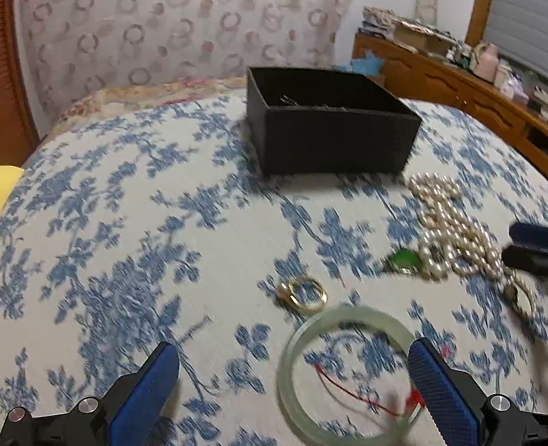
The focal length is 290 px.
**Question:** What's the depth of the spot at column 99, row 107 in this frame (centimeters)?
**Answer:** 101.1

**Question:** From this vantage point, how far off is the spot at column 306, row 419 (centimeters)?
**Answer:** 10.3

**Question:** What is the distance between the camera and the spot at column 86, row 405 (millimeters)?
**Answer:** 59

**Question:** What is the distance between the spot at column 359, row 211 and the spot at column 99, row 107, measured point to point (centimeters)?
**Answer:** 123.6

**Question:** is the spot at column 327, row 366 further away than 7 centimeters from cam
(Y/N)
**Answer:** Y

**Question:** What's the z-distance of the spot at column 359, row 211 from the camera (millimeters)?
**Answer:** 203

